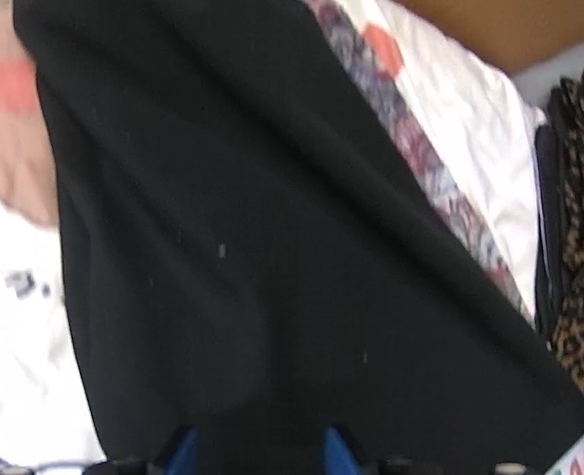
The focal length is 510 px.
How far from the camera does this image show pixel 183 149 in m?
0.258

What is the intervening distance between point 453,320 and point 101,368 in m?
0.228

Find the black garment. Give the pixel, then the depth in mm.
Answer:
(239,219), 266 mm

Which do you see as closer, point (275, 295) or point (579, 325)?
point (275, 295)

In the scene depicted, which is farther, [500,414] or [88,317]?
[500,414]

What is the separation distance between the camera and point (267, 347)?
256mm

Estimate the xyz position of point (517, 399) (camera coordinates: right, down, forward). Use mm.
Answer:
(173, 118, 347)

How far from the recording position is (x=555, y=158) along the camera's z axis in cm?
46.2

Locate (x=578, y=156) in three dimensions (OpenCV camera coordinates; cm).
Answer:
(27.7, -8.6, 43.5)

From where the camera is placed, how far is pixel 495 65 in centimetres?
49.4

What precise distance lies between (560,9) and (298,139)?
0.306 meters

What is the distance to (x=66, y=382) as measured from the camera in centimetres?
21.2

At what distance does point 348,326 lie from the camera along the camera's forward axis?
0.288m

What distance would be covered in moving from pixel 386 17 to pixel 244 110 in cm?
20.8

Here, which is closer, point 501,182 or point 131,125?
point 131,125

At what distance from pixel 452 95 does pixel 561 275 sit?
19.0cm

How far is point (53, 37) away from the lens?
0.235 meters

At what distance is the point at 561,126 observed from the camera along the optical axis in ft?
1.540
